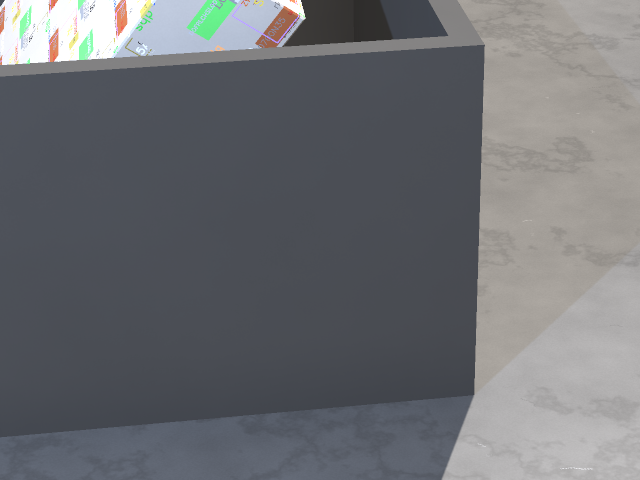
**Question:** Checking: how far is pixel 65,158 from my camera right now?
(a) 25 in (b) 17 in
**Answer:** a

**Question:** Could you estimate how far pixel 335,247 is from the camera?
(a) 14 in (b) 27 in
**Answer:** b

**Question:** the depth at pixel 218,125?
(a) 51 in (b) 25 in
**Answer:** b

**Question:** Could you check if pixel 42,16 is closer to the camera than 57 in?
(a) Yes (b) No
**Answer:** a

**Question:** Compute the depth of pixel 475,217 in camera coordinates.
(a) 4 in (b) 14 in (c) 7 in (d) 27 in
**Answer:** d

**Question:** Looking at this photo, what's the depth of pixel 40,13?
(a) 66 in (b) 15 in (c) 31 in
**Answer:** c

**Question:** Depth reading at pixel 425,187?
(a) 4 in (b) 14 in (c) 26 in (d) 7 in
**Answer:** c

